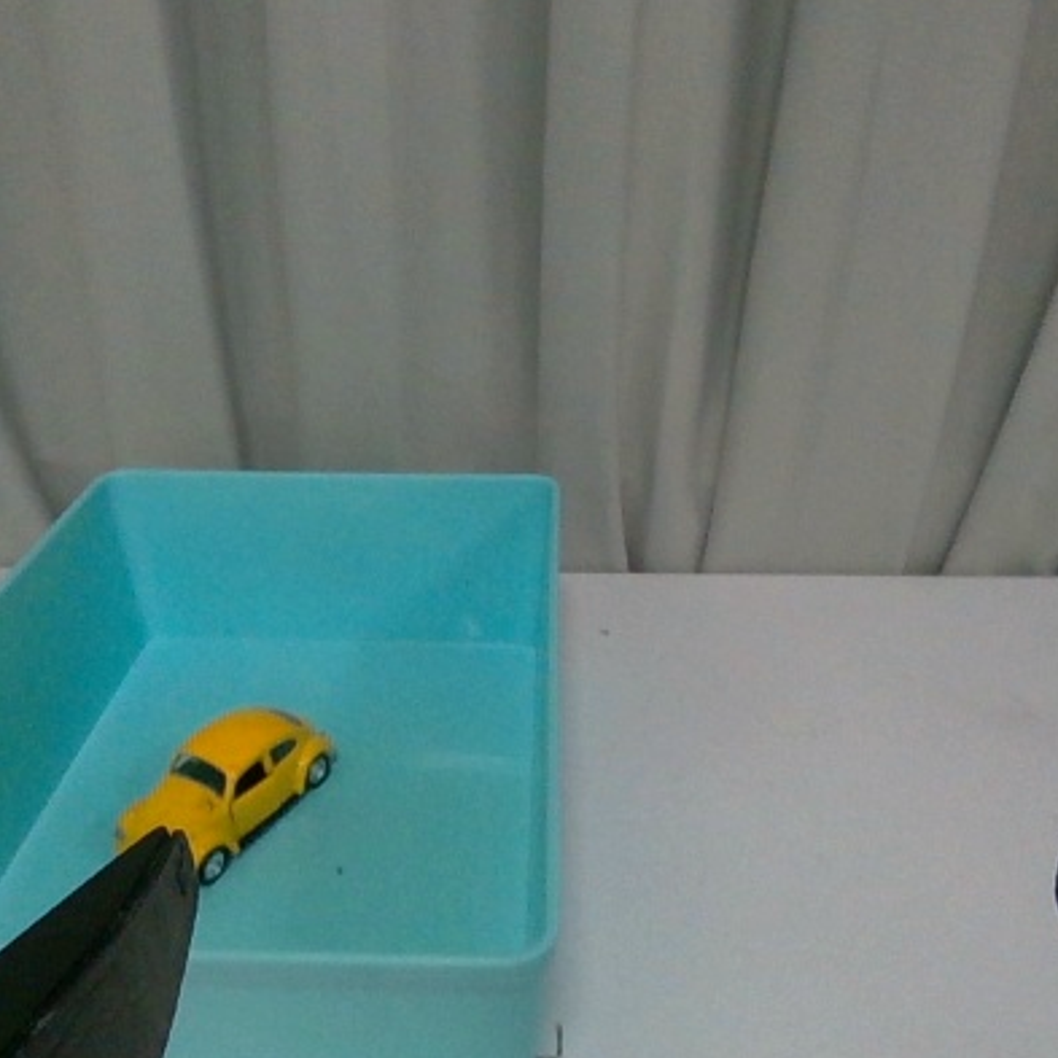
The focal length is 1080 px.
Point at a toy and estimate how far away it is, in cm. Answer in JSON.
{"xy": [254, 757], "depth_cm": 44.3}
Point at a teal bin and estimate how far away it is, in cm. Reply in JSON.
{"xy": [440, 849], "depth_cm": 45.4}
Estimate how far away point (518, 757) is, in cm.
50.8
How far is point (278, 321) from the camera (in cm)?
58.1
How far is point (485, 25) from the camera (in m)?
0.500
